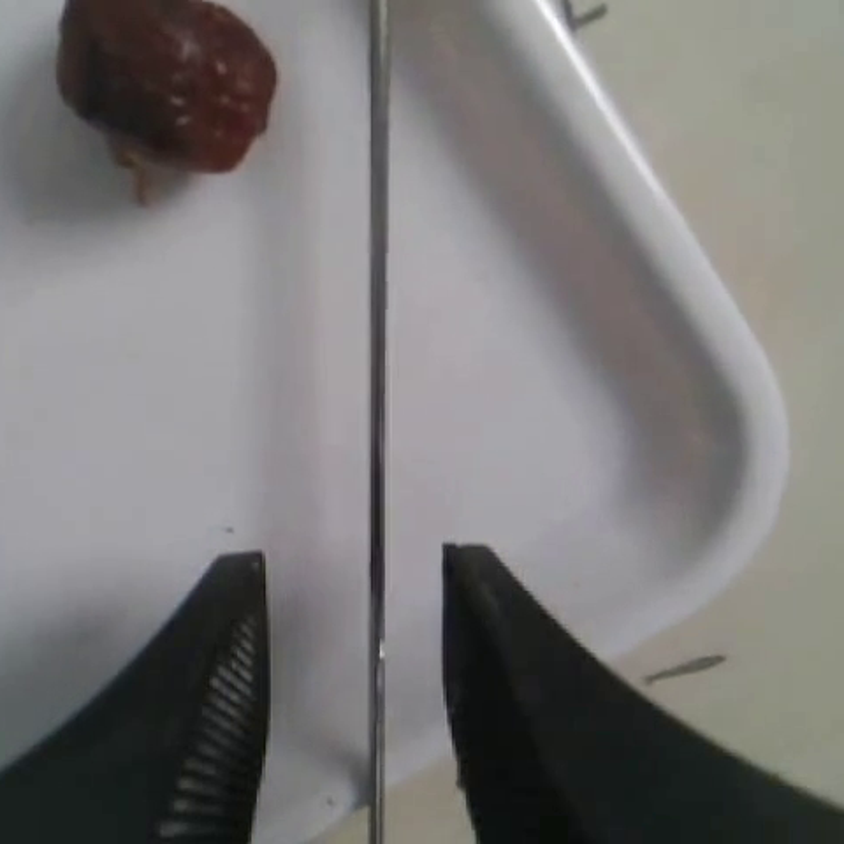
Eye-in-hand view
(1) how far is the metal skewer off the gripper centerline, left or right?
Solution: right: 4 mm
(2) Ignoring left-right and up-down, how far ahead of the fingers along the approach axis is the white tray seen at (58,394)?
1. 22 mm
2. 12 mm
3. 3 mm
4. 6 mm
Solution: 1
(3) What left-right shift would put the TCP in line with the white tray?
1. left: 44 mm
2. right: 44 mm
Solution: 1
